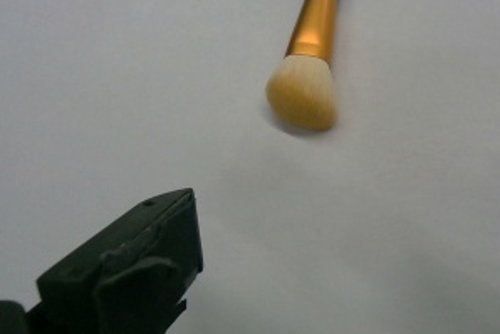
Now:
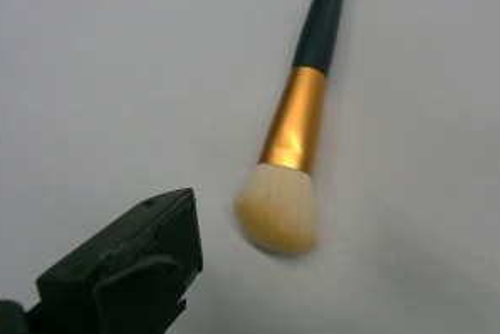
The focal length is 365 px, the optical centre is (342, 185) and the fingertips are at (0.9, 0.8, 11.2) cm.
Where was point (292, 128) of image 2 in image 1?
[313, 28]
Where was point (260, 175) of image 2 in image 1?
[287, 60]
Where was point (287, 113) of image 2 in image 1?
[307, 18]
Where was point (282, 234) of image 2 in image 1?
[307, 99]
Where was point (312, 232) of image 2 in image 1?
[333, 103]
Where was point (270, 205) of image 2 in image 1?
[296, 77]
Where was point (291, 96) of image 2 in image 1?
[309, 6]
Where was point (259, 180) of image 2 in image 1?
[285, 63]
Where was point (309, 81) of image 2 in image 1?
out of view
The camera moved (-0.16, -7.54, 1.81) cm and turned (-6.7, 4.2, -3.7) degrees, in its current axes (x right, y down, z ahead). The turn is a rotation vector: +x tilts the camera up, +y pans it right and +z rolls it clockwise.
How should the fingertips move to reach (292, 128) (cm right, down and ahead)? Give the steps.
Match in image 1: (313, 28)
Lens distortion: small
Without the rotation = (313, 28) rotated by (6.7, -4.2, 3.7) degrees = (296, -30)
Disparity in y = -30 - 128 = -158 px
Pixels from centre = -30 - 185 = -215 px
Depth = (focal length * move down - pixels from centre * move ahead) / disparity = (365 * (-7.54) - (-215) * 1.81) / (-158) = (-2752.1 - (-389.15)) / (-158) = -2362.95 / (-158) = 15.0 cm
Right of the camera = (x - centre x) * depth / focal length = (292 - 342) * 15.0 / 365 = -2.1 cm
Down from the camera = (y - centre y) * depth / focal length = (128 - 185) * 15.0 / 365 = -2.3 cm
Offset = (right, down, depth) - fingertips = (-2.1, -2.3, 15.0) - (0.9, 0.8, 11.2) = (-3.0, -3.1, 3.8) cm
Would closing now pinch that exact spot? no
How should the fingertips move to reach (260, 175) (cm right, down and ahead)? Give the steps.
Match in image 1: (287, 60)
Lens distortion: small
Without the rotation = (287, 60) rotated by (6.7, -4.2, 3.7) degrees = (266, 4)
Disparity in y = 4 - 175 = -171 px
Pixels from centre = 4 - 185 = -181 px
Depth = (focal length * move down - pixels from centre * move ahead) / disparity = (365 * (-7.54) - (-181) * 1.81) / (-171) = (-2752.1 - (-327.61)) / (-171) = -2424.49 / (-171) = 14.2 cm
Right of the camera = (x - centre x) * depth / focal length = (260 - 342) * 14.2 / 365 = -3.2 cm
Down from the camera = (y - centre y) * depth / focal length = (175 - 185) * 14.2 / 365 = -0.4 cm
Offset = (right, down, depth) - fingertips = (-3.2, -0.4, 14.2) - (0.9, 0.8, 11.2) = (-4.1, -1.2, 3.0) cm
Would closing now pinch that exact spot? no
